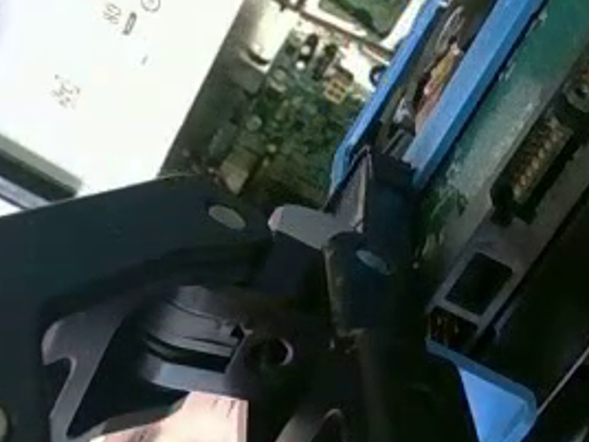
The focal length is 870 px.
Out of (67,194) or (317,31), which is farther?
(317,31)

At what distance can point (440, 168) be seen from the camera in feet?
0.486

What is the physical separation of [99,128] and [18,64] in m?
0.034

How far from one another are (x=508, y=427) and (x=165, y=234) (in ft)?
0.185

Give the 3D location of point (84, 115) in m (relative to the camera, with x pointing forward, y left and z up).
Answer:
(0.322, 0.073, 0.037)

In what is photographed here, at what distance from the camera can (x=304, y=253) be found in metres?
0.122

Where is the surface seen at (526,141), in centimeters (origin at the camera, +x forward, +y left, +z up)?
(11.8, -3.2, 1.1)

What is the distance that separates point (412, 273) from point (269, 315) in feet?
0.078

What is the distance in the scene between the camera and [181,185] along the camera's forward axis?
4.75 inches

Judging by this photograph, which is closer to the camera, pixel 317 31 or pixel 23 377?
pixel 23 377

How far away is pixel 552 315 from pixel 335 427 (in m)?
0.045

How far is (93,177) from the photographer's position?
1.088ft

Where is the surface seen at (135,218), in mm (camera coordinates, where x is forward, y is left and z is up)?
(110, 19, 0)

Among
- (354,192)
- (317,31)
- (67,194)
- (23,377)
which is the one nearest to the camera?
(23,377)

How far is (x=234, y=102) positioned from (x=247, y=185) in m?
0.046

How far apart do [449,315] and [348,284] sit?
21mm

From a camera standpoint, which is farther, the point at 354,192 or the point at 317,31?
the point at 317,31

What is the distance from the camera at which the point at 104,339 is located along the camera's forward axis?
0.102 meters

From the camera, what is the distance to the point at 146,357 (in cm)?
11.0

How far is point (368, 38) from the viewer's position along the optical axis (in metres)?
0.431

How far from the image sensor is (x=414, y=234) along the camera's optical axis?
0.141 m

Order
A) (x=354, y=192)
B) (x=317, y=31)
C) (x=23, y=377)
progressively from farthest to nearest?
1. (x=317, y=31)
2. (x=354, y=192)
3. (x=23, y=377)

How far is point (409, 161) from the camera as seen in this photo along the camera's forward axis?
16.0 cm
